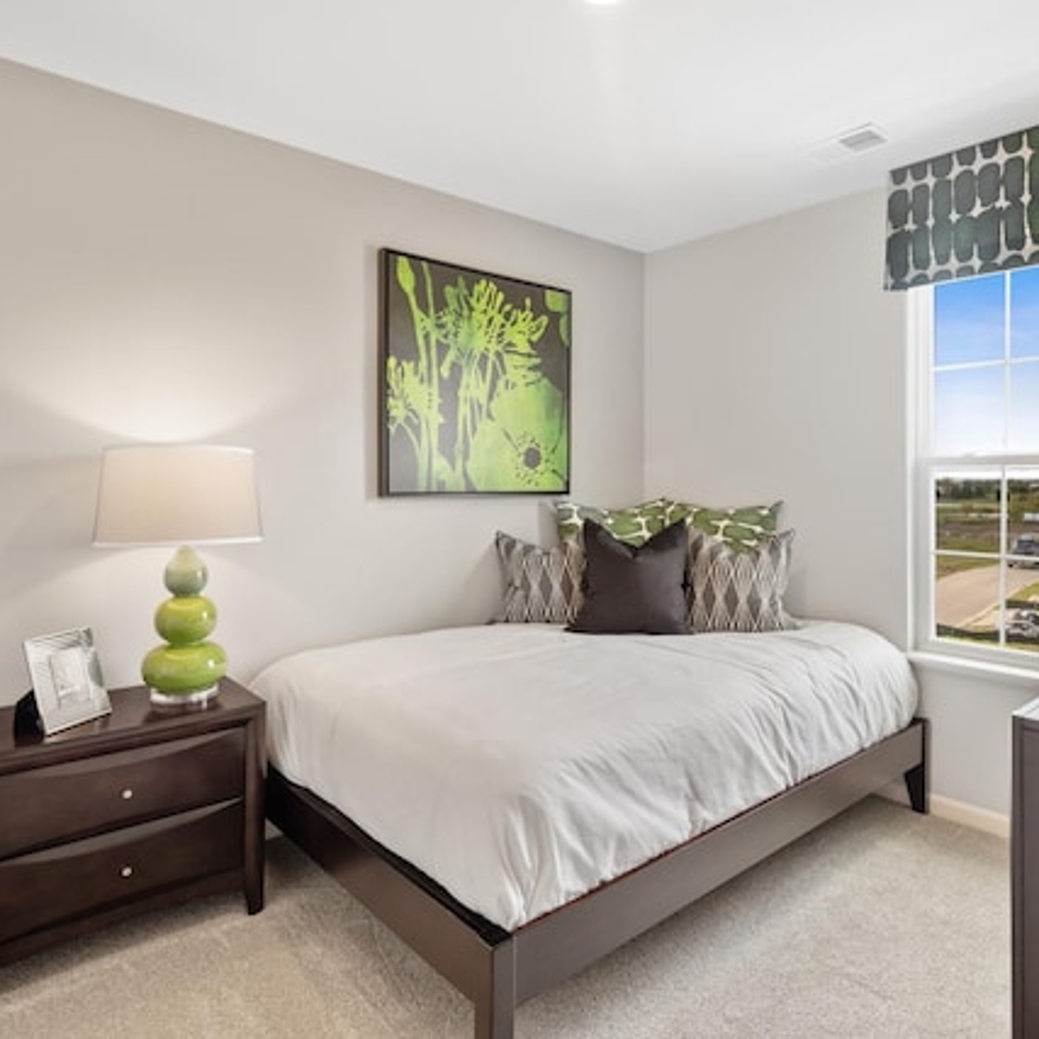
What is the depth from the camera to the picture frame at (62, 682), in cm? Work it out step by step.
Opposite edges: (53, 632), (77, 726)
Physical span across the view ≈ 25.5 cm
Apparent span = √((77 − 53)² + (726 − 632)²) = 97 px
Focal length ≈ 770 px
Distance from the camera = focal length × physical span / apparent span = 770 × 25.5 / 97 = 202.4 cm
